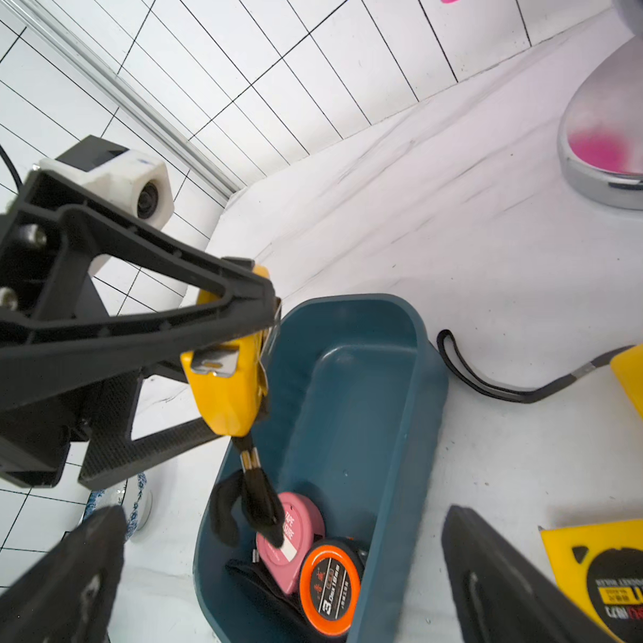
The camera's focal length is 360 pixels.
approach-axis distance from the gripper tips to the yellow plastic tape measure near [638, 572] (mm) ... 31
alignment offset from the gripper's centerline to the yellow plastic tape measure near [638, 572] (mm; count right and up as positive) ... 151, -70
